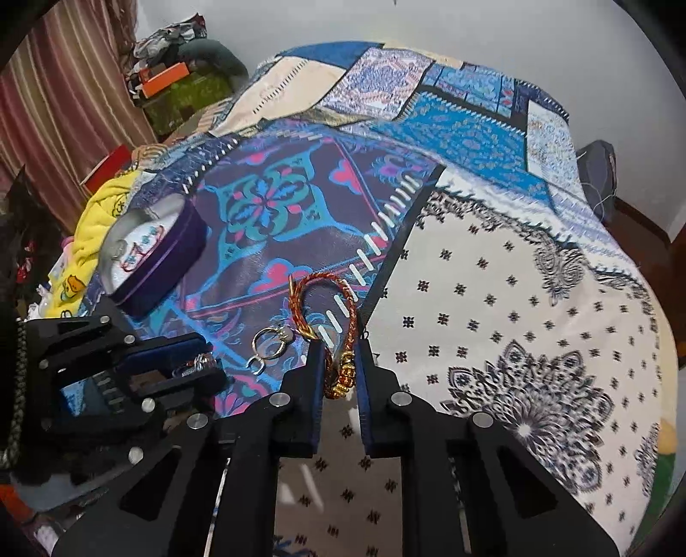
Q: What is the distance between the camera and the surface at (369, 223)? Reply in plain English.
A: The surface at (369, 223) lies at roughly 16.0 cm from the camera.
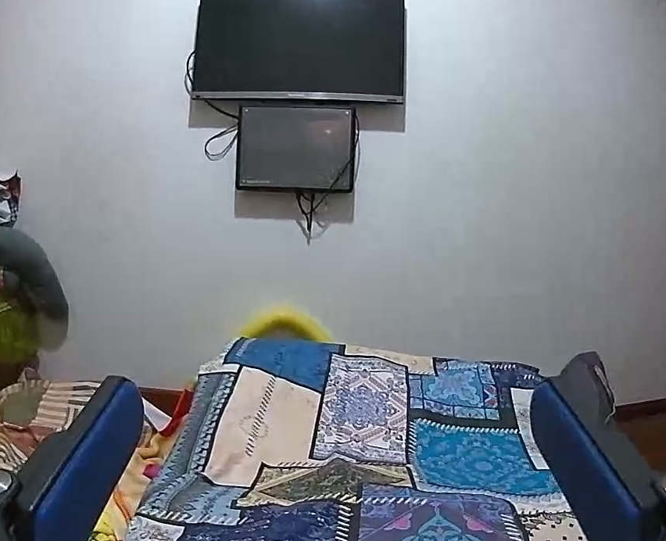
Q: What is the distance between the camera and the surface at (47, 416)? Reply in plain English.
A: The surface at (47, 416) lies at roughly 99.1 cm from the camera.
